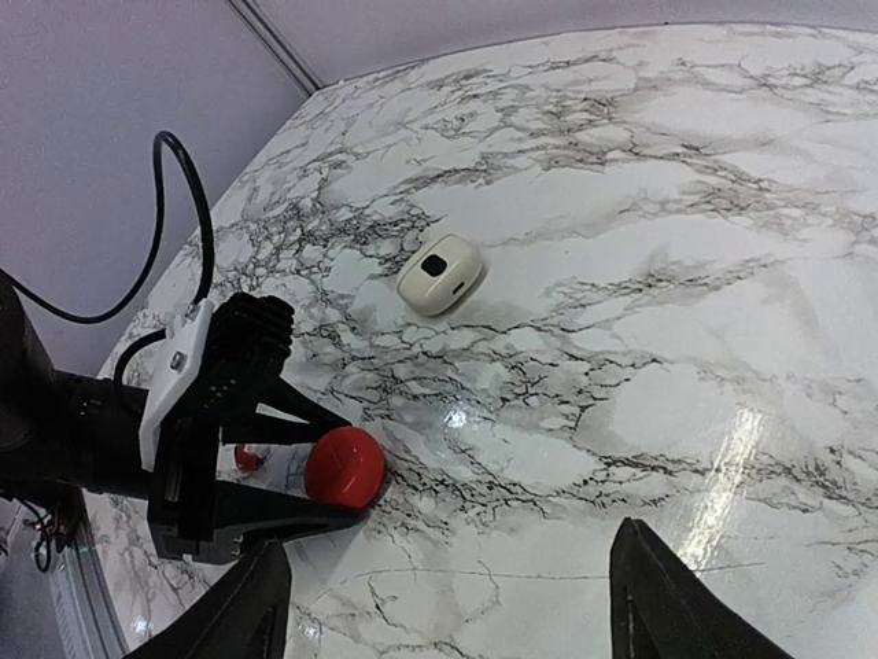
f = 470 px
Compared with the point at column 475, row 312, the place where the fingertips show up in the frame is lower.
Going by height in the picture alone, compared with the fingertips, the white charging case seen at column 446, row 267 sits higher.
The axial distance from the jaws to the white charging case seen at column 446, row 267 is 0.199 m.
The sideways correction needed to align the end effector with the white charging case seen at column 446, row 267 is 0.011 m right.
